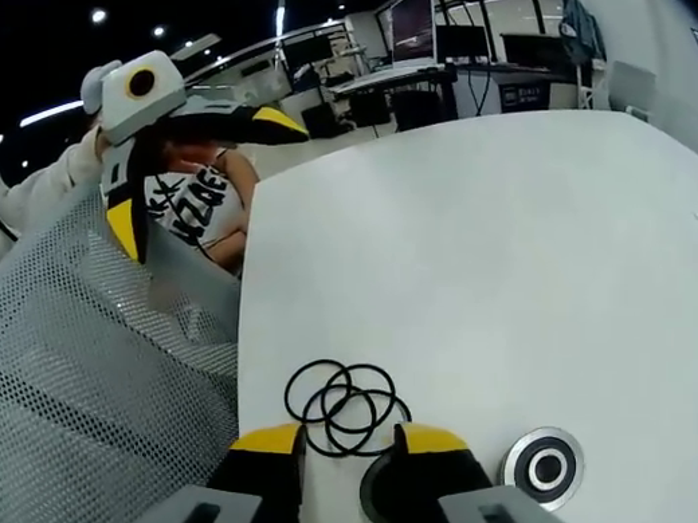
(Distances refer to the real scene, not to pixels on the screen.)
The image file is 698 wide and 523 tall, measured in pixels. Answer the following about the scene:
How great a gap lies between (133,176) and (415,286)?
22.5cm

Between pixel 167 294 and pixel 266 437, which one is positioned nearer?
pixel 266 437

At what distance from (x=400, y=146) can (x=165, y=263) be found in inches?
15.01

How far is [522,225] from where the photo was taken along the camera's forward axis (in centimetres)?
21.9

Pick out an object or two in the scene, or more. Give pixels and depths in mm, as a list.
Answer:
- dark metal wheel [371, 492]: 90 mm

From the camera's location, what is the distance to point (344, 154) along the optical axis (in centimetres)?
47.2

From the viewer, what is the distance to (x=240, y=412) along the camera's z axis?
156 mm

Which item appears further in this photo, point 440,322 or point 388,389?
point 440,322

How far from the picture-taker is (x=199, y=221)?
0.604 m

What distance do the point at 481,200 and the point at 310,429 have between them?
0.836 ft

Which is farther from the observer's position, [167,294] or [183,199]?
[183,199]

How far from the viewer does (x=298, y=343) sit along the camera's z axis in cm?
18.9

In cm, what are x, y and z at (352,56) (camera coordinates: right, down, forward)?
(7.4, -311.0, 348.4)

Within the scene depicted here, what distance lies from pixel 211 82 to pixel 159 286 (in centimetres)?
567.2

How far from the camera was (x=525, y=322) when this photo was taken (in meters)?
0.151

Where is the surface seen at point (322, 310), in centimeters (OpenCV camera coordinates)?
(-1.9, 3.6, 20.7)

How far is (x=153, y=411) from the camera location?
14.6 centimetres

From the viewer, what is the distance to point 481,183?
0.289 m
